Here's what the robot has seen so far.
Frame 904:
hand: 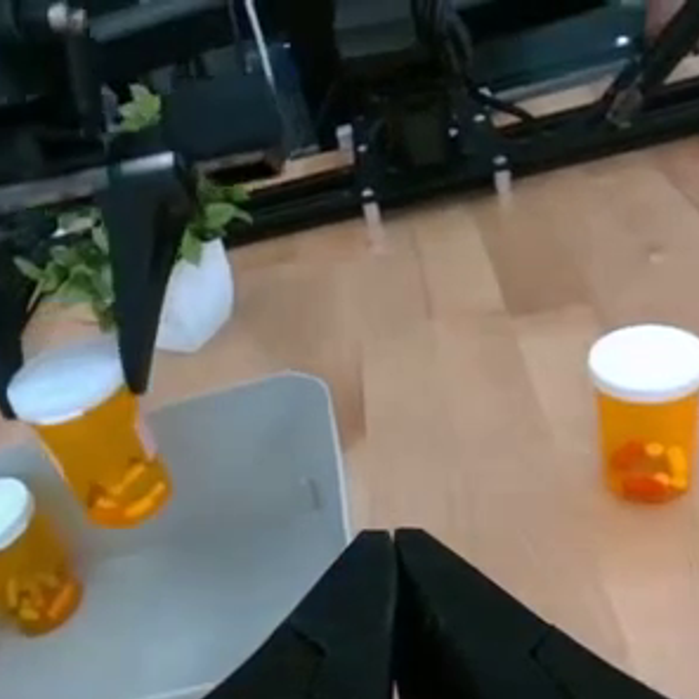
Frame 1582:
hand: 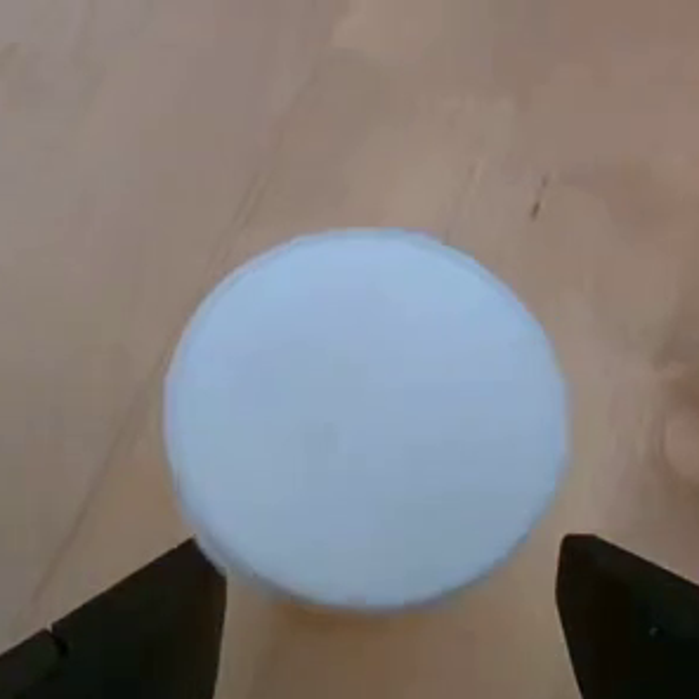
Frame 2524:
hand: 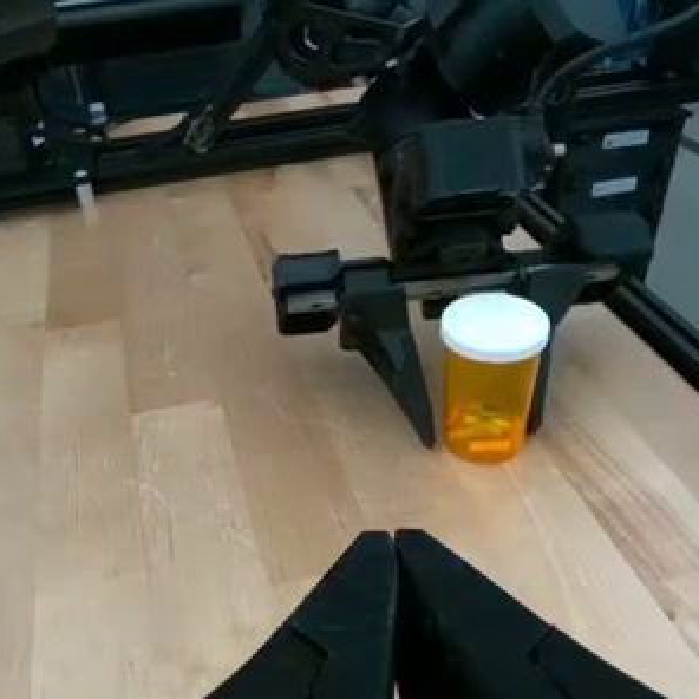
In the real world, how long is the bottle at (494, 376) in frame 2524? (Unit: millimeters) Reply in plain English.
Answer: A ruler laid along the bottle at (494, 376) in frame 2524 would read about 75 millimetres.
